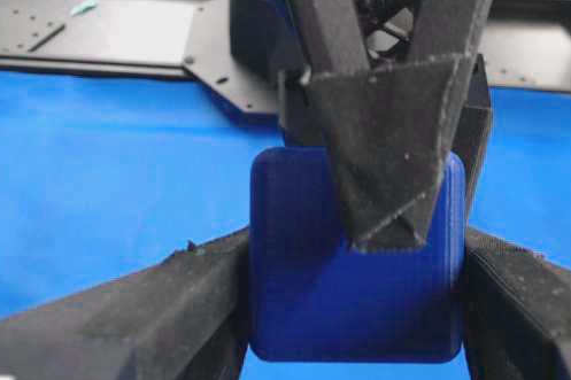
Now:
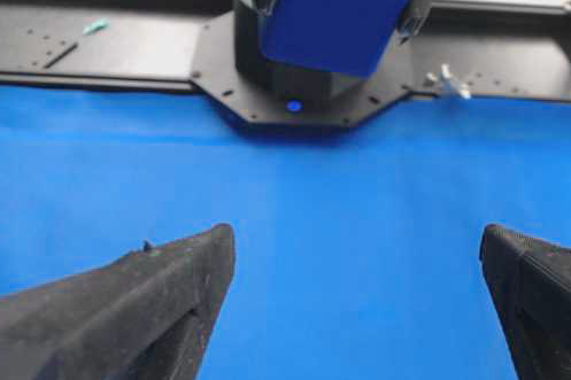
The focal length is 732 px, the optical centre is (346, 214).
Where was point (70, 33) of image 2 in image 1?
[58, 14]
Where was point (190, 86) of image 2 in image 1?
[182, 72]
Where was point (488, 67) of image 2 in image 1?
[495, 54]
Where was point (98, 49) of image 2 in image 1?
[87, 32]
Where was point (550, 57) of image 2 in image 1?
[559, 45]
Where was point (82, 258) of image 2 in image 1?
[67, 256]
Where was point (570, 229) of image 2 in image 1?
out of view
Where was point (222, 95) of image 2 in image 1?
[216, 83]
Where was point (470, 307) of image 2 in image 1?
hidden
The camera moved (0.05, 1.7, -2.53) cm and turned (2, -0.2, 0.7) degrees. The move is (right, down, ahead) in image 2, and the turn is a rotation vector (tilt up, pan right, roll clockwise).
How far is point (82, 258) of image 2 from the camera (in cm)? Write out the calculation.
Match in image 1: (67, 256)
Lens distortion: small
Corrected for the turn = (67, 256) rotated by (-2, 0.2, -0.7) degrees = (70, 285)
Parallax in y = 285 - 258 = 27 px
Pixels from centre = 285 - 214 = 71 px
Depth = (focal length · move down - pixels from centre · move ahead) / parallax = (732 · 1.7 - 71 · (-2.53)) / 27 = (1244.4 - (-179.63)) / 27 = 1424.03 / 27 = 52.7 cm
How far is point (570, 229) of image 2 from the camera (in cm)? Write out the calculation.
Match in image 1: out of view, so can't triangulate
Estimated depth ≈ 58.6 cm
